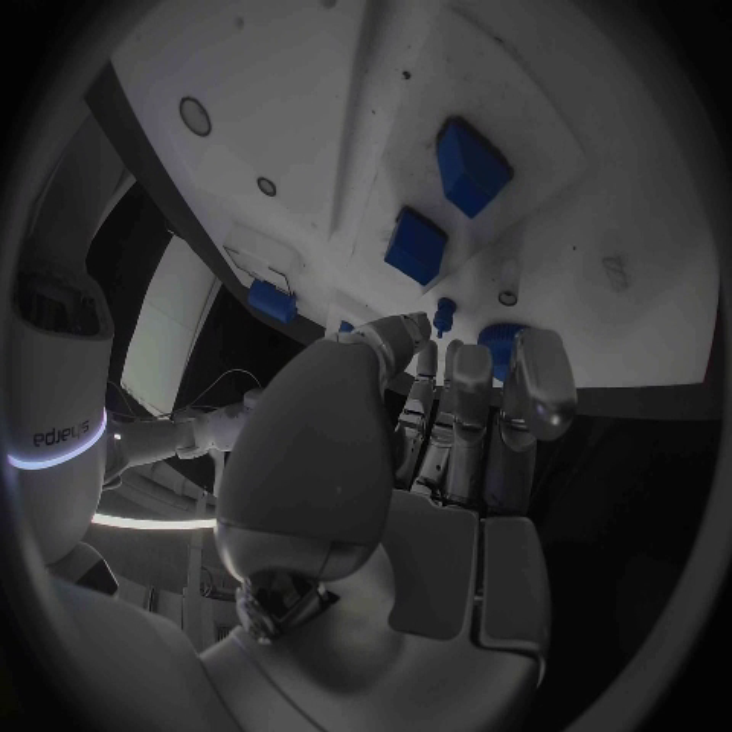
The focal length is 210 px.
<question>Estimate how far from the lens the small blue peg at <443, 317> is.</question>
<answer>About 0.120 meters</answer>
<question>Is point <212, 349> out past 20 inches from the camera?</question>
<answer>Yes</answer>
